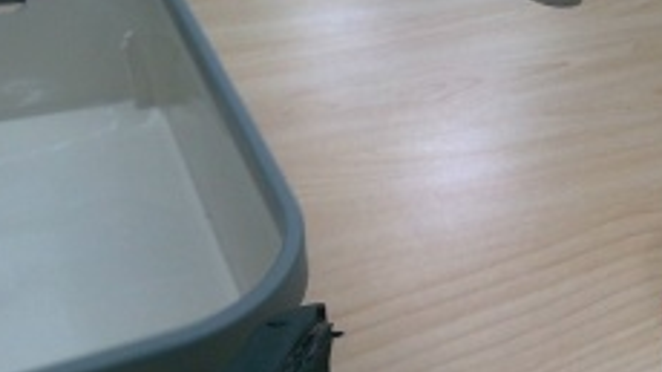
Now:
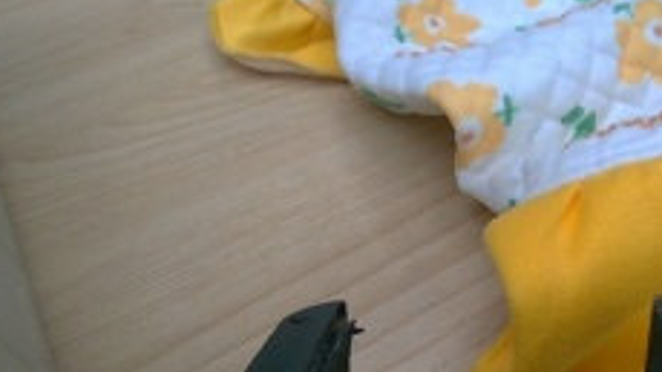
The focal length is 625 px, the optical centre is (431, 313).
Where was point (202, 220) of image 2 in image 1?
[345, 246]
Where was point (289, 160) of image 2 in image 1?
[403, 218]
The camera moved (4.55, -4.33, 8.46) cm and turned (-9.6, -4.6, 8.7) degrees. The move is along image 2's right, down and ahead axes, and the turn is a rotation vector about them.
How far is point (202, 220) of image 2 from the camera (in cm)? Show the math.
Match in image 1: (345, 246)
Lens distortion: small
Without the rotation = (345, 246) rotated by (9.6, 4.6, -8.7) degrees = (376, 149)
Disparity in x = 376 - 202 = 174 px
Pixels from centre = 376 - 431 = -55 px
Depth = (focal length * move right - pixels from centre * move ahead) / disparity = (625 * 4.55 - (-55) * 8.46) / 174 = (2843.75 - (-465.3)) / 174 = 3309.05 / 174 = 19.0 cm
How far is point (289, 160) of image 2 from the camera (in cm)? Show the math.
Match in image 1: (403, 218)
Lens distortion: small
Without the rotation = (403, 218) rotated by (9.6, 4.6, -8.7) degrees = (430, 109)
Disparity in x = 430 - 289 = 141 px
Pixels from centre = 430 - 431 = -1 px
Depth = (focal length * move right - pixels from centre * move ahead) / disparity = (625 * 4.55 - (-1) * 8.46) / 141 = (2843.75 - (-8.46)) / 141 = 2852.21 / 141 = 20.2 cm
